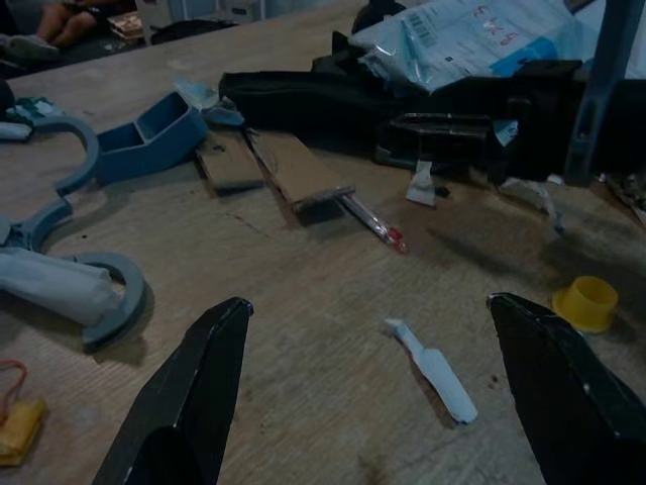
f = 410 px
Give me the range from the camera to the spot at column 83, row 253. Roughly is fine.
25 centimeters

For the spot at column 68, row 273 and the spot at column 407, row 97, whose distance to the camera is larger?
The spot at column 407, row 97

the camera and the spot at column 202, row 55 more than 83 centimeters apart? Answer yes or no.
No

